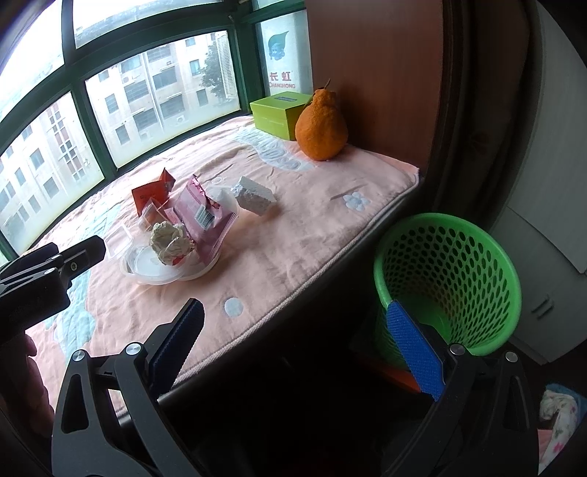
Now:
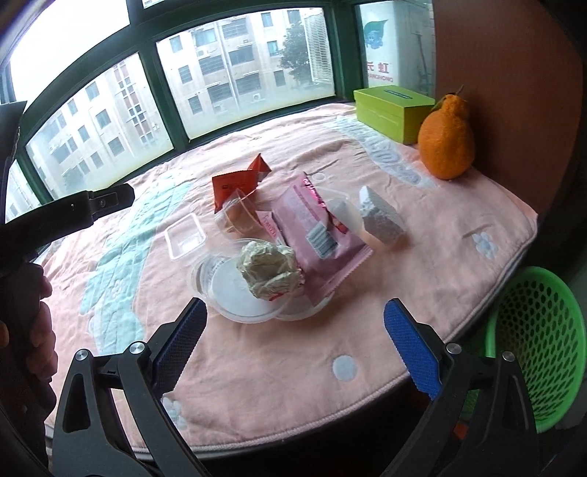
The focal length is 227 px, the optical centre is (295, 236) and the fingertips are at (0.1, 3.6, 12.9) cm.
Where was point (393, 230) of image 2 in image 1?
[261, 203]
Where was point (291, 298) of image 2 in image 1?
[192, 265]
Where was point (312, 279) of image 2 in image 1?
[202, 247]
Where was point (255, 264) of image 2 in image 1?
[157, 236]
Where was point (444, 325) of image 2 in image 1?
[311, 263]
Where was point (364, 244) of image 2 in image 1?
[232, 214]
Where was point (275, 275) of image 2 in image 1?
[170, 241]
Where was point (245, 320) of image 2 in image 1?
[160, 283]
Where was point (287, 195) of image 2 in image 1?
[182, 193]
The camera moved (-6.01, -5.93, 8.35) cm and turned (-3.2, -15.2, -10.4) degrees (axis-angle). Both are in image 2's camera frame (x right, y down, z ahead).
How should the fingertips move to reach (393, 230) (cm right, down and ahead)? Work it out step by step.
Same point in image 1: (261, 203)
Lens distortion: too large to triangulate
Depth ≈ 23.4 cm
Right of the camera ≈ 10.8 cm
Down from the camera ≈ -0.7 cm
Offset = (right, down, depth) − fingertips = (10.8, -0.7, 23.4) − (0.1, 3.6, 12.9) = (10.7, -4.3, 10.5) cm
Between the fingers? no
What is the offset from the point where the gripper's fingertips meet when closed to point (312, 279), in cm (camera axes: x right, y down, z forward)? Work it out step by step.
Same point in image 1: (202, 247)
Lens distortion: small
Corrected for the turn = (202, 247) rotated by (3.2, 15.2, 10.4) degrees = (267, 223)
Parallax in y = 223 − 279 = -56 px
Pixels from centre = 223 − 236 = -13 px
Depth = (focal length × move down − pixels from centre × move ahead) / parallax = (227 × (-5.93) − (-13) × 8.35) / (-56) = (-1346.11 − (-108.55)) / (-56) = -1237.56 / (-56) = 22.1 cm
Right of the camera = (x − centre x) × depth / focal length = (312 − 295) × 22.1 / 227 = 1.7 cm
Down from the camera = (y − centre y) × depth / focal length = (279 − 236) × 22.1 / 227 = 4.2 cm
Offset = (right, down, depth) − fingertips = (1.7, 4.2, 22.1) − (0.1, 3.6, 12.9) = (1.6, 0.6, 9.2) cm
Between the fingers? no
